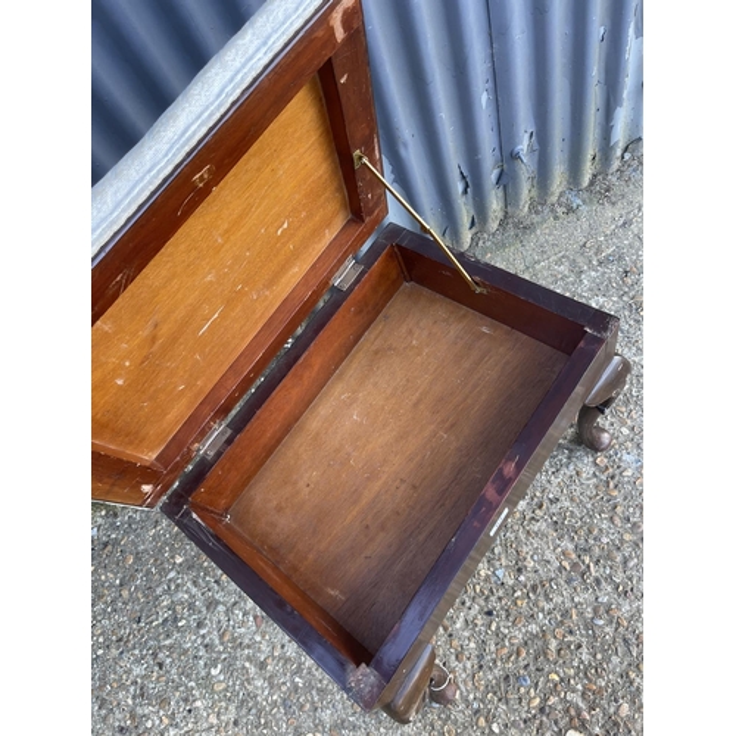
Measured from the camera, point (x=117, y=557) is 5.6 ft away.
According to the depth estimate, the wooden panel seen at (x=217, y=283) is 3.8 ft from the camera.
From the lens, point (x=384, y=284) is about 4.6 ft away.
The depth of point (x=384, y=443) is 4.4 ft.
